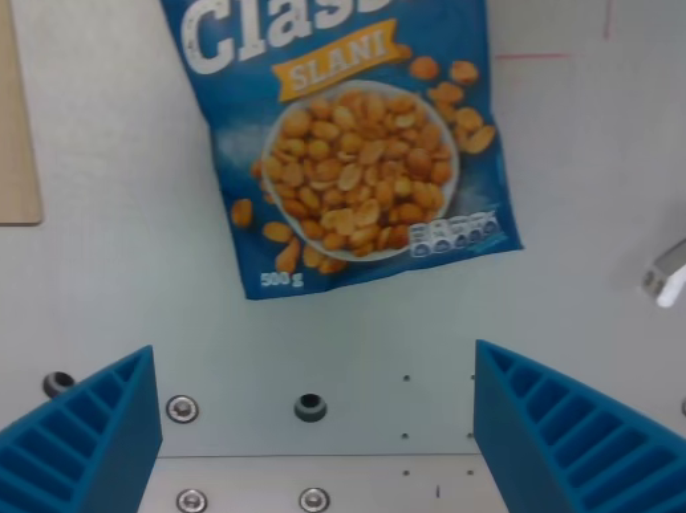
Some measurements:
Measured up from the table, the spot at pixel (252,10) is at 29 mm.
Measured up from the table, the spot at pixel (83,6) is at 0 mm.
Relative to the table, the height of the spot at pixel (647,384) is 0 mm.
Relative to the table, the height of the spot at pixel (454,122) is 36 mm.
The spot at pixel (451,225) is 26 mm above the table.
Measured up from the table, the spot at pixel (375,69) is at 37 mm.
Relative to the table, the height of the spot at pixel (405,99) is 37 mm.
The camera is 393 mm above the table.
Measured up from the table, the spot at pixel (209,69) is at 27 mm.
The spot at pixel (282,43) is 31 mm above the table.
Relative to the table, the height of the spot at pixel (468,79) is 41 mm.
